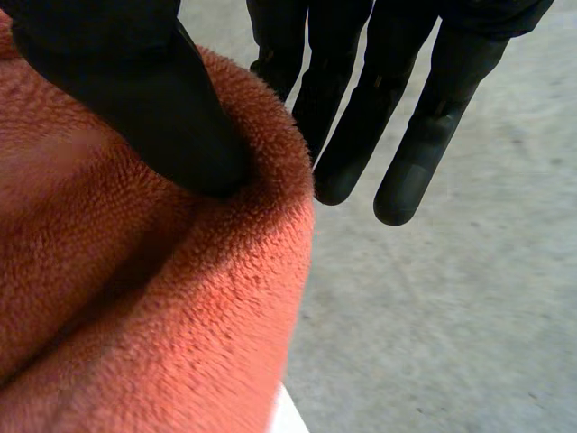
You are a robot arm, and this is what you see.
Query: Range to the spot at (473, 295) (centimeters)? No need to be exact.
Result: 59 centimeters
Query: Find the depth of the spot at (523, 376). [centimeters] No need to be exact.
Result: 58 centimeters
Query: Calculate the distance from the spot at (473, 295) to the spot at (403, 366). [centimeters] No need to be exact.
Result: 18 centimeters
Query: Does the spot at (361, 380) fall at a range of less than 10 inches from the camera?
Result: no
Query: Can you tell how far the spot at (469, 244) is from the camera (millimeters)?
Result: 588 millimeters
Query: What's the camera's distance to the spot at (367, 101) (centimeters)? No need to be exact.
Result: 15 centimeters
